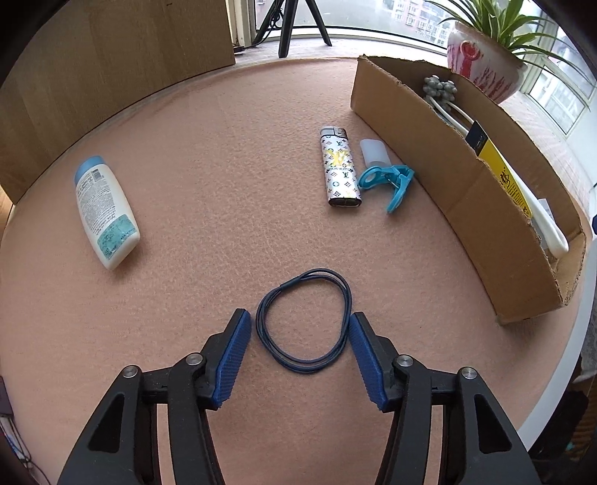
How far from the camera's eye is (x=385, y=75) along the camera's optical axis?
0.13 meters

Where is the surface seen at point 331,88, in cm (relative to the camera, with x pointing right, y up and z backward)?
(3.9, 20.1, -22.5)

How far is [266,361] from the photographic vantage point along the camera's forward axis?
11.5 centimetres

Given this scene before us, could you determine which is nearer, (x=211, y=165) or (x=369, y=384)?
(x=369, y=384)

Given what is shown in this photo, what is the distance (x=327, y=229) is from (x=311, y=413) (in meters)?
0.11

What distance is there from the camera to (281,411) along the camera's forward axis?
104 mm

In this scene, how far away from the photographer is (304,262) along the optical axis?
13.8 cm

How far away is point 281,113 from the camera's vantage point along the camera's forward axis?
199mm

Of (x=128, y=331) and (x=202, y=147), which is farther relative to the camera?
(x=202, y=147)

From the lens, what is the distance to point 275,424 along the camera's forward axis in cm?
10.0

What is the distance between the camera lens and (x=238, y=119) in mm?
194

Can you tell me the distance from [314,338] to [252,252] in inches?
2.51

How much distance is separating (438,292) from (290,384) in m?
0.11

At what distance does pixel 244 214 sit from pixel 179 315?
0.08m

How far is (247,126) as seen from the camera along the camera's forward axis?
189mm

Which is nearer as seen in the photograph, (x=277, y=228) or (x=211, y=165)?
(x=277, y=228)

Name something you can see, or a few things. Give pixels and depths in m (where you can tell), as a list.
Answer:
- box [428,168]: 0.147 m
- teal clip [393,180]: 0.158 m
- white lotion bottle [106,212]: 0.122 m
- dark elastic band [304,320]
- patterned lighter [339,168]: 0.155 m

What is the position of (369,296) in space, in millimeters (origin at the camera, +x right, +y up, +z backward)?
(42, -25, -131)
